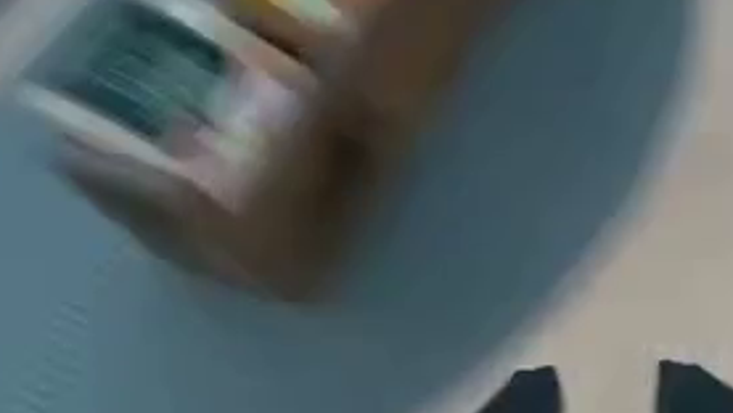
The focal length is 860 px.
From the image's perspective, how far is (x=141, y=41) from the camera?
31.0cm

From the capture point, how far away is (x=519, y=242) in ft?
0.868

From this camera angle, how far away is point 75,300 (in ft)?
1.148

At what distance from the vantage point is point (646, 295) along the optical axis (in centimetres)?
23.3

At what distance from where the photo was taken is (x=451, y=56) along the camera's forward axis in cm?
32.2

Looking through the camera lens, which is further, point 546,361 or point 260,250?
point 260,250

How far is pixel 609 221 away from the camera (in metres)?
0.253

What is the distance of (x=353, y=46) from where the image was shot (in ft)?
0.935

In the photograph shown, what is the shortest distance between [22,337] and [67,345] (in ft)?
0.082

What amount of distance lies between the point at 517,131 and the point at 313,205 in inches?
2.89

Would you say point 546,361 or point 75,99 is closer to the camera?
point 546,361

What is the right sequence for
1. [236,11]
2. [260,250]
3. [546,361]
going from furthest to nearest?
[236,11]
[260,250]
[546,361]

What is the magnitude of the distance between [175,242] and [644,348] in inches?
6.36

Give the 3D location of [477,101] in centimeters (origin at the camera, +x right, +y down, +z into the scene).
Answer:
(4.1, -3.8, 31.0)

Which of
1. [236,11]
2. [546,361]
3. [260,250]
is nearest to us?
[546,361]

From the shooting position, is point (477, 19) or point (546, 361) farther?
point (477, 19)

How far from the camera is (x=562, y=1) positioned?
320 mm

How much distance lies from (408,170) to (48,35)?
0.882 ft

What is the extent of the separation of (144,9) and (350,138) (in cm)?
8.7

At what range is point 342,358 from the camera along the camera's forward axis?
0.890ft

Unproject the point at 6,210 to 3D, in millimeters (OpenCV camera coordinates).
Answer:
(-155, 2, 408)

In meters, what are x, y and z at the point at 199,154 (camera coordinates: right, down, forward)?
(-0.053, -0.017, 0.296)

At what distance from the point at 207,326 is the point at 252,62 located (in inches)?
3.65
